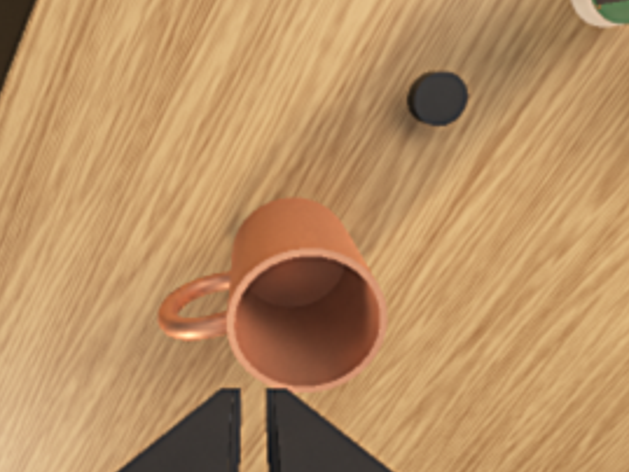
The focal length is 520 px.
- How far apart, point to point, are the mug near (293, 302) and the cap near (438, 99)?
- 13.4 cm.
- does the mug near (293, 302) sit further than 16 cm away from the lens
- Yes.
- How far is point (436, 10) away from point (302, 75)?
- 7.2 cm.
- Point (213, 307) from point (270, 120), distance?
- 11.3 cm.
